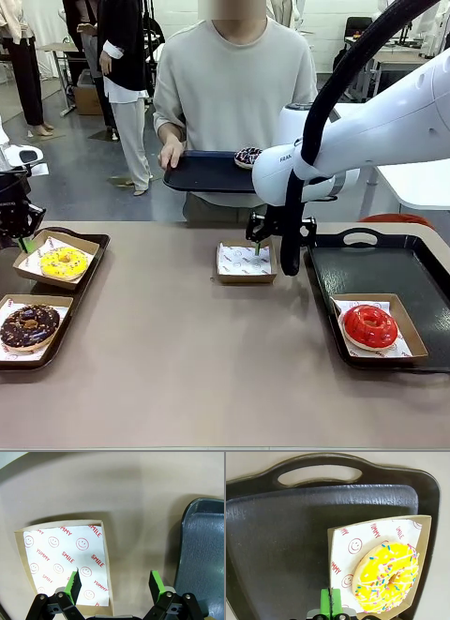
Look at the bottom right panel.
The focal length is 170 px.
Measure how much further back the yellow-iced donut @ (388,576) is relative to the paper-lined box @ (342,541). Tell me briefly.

My estimate is 2.4 centimetres.

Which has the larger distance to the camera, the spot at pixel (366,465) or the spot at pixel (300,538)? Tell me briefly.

The spot at pixel (300,538) is the farther one.

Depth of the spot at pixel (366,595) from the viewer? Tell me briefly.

Approximately 17.5 centimetres.

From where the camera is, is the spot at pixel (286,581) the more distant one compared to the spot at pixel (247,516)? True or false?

true

